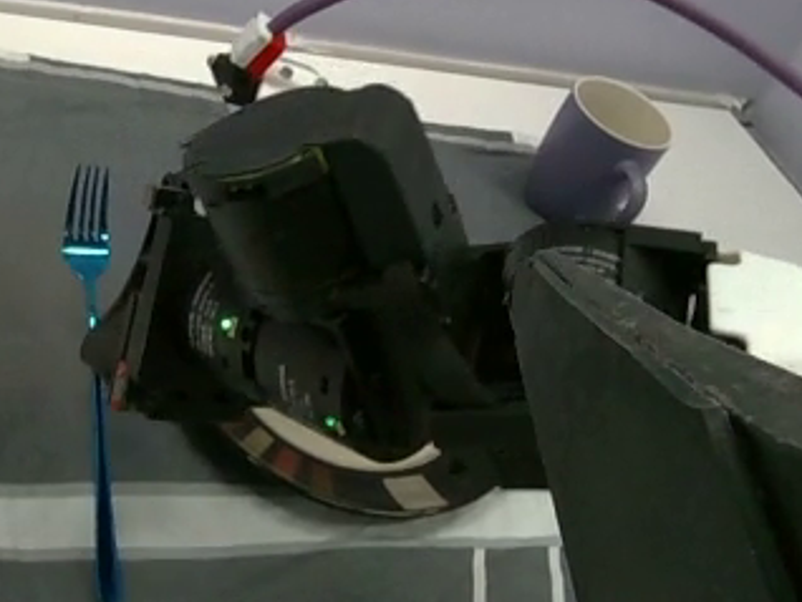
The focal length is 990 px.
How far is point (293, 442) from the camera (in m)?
0.52
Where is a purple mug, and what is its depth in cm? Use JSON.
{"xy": [606, 142], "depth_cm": 69.4}
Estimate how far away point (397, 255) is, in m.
0.30
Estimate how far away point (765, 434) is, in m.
0.08
